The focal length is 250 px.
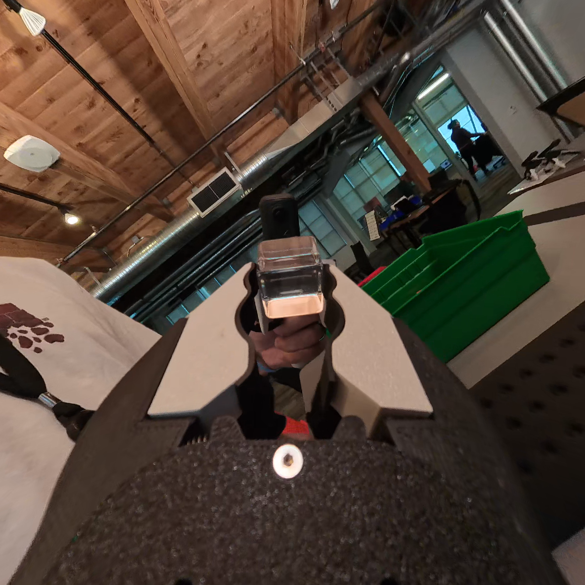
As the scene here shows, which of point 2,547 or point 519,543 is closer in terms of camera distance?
point 519,543

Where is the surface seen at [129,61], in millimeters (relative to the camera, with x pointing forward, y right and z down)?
(2035, -1353, -1916)

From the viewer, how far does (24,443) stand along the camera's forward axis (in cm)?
19.0

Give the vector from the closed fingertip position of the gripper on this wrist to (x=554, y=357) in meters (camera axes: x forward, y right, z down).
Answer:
(0.054, 0.220, 0.069)

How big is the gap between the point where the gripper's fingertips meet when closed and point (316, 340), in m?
0.130

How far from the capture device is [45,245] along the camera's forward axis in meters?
3.023

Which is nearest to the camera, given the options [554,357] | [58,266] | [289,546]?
[289,546]

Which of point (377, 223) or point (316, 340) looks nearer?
point (316, 340)

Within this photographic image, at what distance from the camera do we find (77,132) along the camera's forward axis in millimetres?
2227

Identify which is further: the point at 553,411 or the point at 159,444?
the point at 553,411

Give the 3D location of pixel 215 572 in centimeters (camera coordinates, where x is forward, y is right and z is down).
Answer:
(3.7, -1.2, 4.3)

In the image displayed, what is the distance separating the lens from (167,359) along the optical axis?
0.251 feet

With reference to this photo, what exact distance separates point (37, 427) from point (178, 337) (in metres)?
0.230

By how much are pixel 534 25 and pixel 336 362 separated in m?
5.789

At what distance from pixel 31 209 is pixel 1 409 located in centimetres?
356.1

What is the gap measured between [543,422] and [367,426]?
20.3 cm

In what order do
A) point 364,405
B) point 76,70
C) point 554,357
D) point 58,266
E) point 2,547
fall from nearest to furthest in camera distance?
point 364,405
point 2,547
point 554,357
point 76,70
point 58,266

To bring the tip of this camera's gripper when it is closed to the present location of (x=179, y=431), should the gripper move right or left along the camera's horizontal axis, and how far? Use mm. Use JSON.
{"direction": "left", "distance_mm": 26}

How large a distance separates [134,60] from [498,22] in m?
4.910

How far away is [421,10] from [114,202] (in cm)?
503.4

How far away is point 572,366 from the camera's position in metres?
0.192

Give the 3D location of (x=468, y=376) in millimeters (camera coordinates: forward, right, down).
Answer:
(279, 200, 96)

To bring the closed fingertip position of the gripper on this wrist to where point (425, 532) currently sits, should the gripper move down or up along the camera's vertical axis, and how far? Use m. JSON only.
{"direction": "down", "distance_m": 0.055}

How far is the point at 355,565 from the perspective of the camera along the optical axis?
38 mm

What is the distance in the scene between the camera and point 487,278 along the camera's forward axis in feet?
1.003

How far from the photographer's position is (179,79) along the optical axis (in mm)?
2055

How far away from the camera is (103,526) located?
41 millimetres
